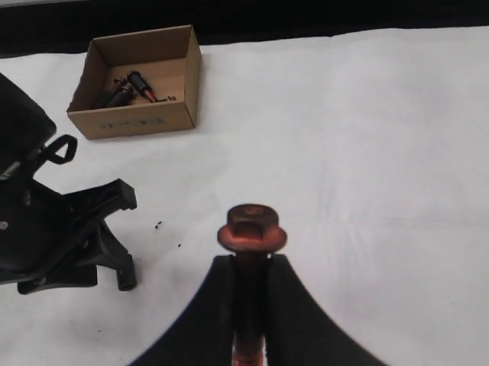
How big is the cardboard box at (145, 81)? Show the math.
Actual span ≈ 15.7 cm
Edges: (75, 90), (198, 76)
Span in pixels = √((198 - 75)² + (90 - 76)²) = 124 px
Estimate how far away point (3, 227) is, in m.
0.234
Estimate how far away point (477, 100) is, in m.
0.450
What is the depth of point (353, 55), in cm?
51.8
